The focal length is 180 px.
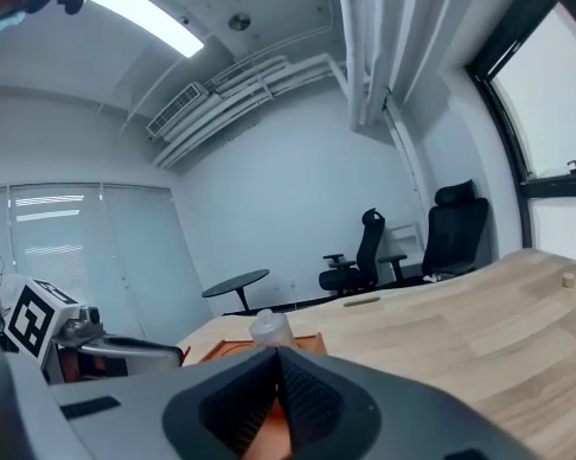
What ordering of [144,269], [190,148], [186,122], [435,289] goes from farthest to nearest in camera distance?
[190,148] > [186,122] > [144,269] > [435,289]

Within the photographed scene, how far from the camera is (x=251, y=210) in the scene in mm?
2367

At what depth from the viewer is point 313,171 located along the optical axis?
7.015 feet

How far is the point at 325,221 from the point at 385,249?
76.9 centimetres

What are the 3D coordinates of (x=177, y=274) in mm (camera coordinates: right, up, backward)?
(-1536, -581, -2167)

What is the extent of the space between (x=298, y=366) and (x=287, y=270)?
88.57 inches

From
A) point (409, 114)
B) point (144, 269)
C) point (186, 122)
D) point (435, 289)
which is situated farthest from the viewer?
point (186, 122)

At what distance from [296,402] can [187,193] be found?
10.177 feet

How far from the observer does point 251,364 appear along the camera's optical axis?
0.256 ft

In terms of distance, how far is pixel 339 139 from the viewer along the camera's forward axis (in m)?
2.04

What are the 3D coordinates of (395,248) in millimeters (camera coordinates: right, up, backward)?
(1215, -178, -1876)

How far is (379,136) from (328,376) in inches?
94.90

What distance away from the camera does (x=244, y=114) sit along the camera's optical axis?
238.5 cm

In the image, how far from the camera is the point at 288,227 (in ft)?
7.36

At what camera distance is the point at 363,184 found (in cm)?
198.3

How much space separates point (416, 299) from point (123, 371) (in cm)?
61.6

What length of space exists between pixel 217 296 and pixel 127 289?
130.1 centimetres

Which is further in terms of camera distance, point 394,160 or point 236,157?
point 236,157

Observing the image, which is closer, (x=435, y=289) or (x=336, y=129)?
(x=435, y=289)

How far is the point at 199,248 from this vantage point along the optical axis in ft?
8.56

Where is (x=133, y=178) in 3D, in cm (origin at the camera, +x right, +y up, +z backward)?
(-204.3, 77.1, -193.4)

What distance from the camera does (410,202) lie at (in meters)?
1.82
